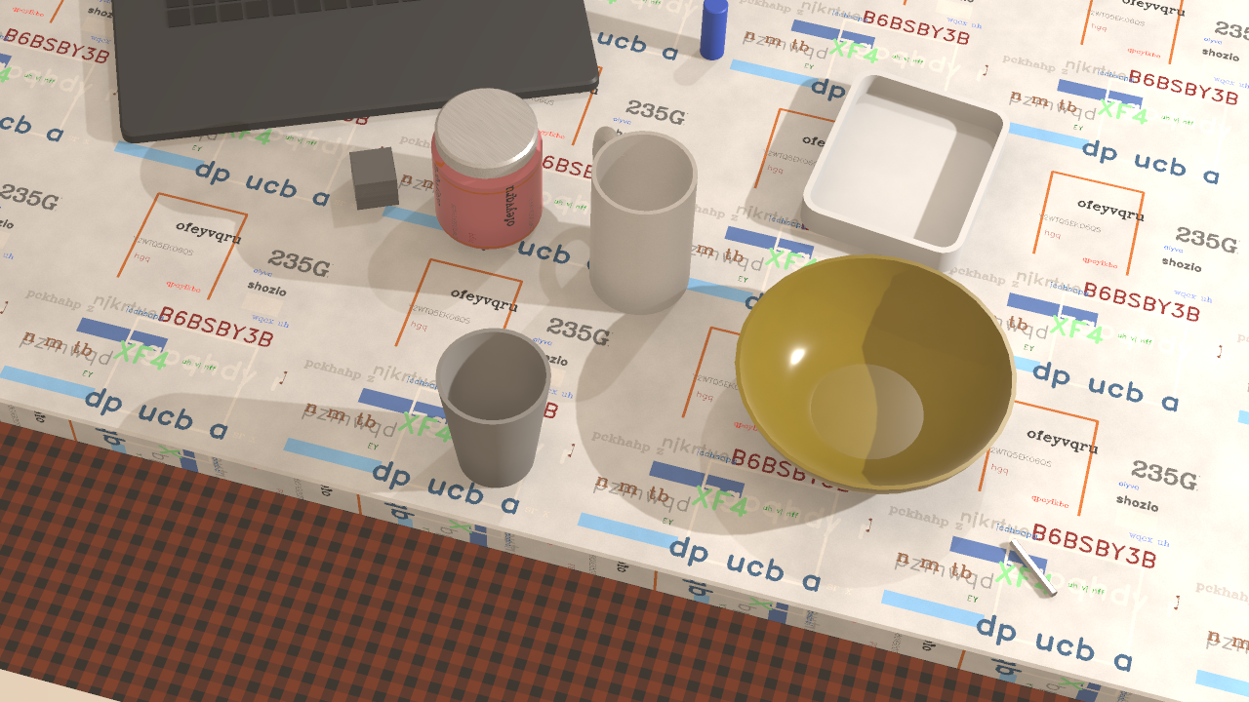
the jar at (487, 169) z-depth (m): 1.60
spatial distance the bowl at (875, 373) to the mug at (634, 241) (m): 0.19
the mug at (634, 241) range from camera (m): 1.58
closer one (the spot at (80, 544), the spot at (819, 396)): spot at (819, 396)
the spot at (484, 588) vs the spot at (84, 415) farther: spot at (484, 588)
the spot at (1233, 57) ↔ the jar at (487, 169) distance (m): 0.58
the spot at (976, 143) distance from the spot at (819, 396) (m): 0.25
